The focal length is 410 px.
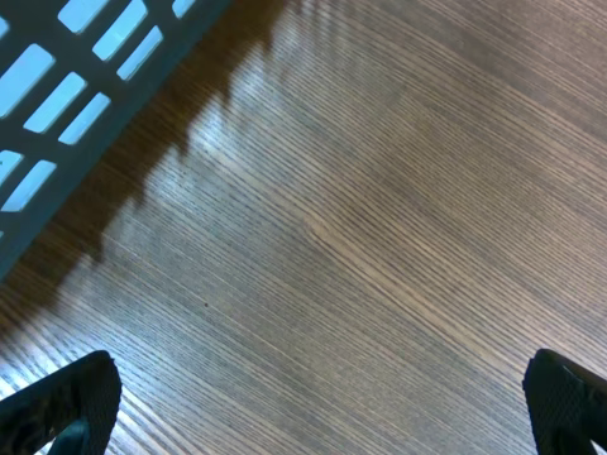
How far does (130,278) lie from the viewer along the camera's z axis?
0.224 m

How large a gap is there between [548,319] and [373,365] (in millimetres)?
98

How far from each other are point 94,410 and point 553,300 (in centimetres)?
21.9

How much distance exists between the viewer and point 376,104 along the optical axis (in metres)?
0.226

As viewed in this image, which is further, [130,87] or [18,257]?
[18,257]

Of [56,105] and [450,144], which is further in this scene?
[450,144]

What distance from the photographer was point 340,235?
0.221 meters

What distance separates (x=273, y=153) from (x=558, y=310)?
0.177m

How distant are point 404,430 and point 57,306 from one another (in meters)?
0.195

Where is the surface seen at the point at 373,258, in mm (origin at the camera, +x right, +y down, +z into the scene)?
(38, 17, 220)

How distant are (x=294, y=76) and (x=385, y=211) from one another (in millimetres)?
91

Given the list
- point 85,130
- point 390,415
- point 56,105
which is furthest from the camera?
point 390,415

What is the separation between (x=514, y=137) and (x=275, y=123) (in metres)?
0.133

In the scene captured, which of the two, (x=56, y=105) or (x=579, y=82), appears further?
(x=579, y=82)

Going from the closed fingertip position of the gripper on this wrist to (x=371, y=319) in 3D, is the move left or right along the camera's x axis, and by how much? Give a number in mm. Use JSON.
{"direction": "right", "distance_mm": 32}

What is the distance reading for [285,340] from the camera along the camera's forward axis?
0.218m

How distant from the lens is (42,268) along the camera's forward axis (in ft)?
0.742

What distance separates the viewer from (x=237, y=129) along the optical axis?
8.98 inches

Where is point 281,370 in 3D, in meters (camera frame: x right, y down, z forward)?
(-0.011, 0.076, 0.217)

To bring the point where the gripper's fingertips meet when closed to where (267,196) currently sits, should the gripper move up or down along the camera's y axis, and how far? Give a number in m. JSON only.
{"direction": "up", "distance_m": 0.051}

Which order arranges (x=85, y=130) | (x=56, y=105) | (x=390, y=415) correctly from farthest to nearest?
1. (x=390, y=415)
2. (x=85, y=130)
3. (x=56, y=105)

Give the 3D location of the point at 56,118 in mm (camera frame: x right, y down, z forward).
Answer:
(-93, -41, 160)

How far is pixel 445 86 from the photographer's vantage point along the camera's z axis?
0.226m

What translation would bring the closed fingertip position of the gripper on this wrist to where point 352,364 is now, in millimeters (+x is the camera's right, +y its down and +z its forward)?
(22, 39, 121)

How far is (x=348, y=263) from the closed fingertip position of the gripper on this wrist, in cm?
12.8

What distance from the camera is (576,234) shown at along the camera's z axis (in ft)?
0.710

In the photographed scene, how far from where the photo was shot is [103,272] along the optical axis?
22.5 centimetres
